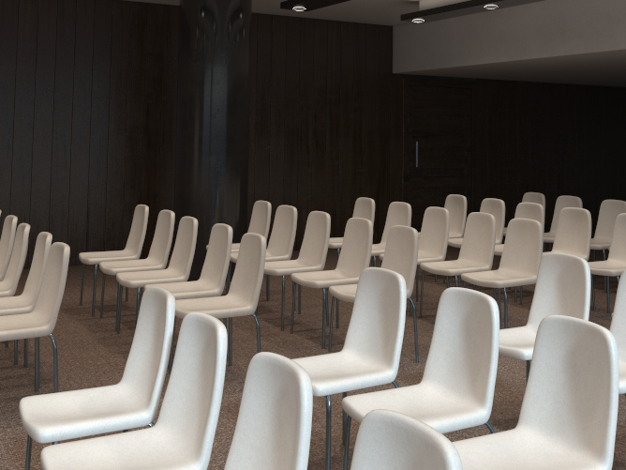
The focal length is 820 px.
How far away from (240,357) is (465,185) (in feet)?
24.1

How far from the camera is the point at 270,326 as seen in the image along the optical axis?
691cm

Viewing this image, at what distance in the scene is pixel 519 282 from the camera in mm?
6374

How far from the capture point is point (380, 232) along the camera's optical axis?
39.0 feet

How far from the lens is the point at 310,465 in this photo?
4.14m

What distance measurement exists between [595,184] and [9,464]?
11719mm

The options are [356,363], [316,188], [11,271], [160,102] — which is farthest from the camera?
[316,188]

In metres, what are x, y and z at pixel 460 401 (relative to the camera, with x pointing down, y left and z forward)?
(0.66, -0.61, 3.54)

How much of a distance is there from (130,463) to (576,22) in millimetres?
7264

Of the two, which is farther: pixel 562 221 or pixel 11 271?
pixel 562 221

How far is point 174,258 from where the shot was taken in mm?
6680

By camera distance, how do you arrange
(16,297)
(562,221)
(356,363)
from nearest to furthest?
(356,363) < (16,297) < (562,221)

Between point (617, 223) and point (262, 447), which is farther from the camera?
point (617, 223)

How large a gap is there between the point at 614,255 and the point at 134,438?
5392 mm

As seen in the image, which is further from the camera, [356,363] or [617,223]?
[617,223]

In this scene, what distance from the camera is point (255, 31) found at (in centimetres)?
1060

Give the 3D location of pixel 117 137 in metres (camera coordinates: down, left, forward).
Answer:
(-1.17, 2.35, 9.92)

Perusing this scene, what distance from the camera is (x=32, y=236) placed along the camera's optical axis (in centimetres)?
960

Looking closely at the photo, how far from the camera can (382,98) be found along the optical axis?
38.3 ft

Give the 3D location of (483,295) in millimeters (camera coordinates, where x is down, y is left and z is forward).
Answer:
(246, -707, 3501)

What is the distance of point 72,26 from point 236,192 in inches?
114

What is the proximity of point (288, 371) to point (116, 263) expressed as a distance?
15.9 ft

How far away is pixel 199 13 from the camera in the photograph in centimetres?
852
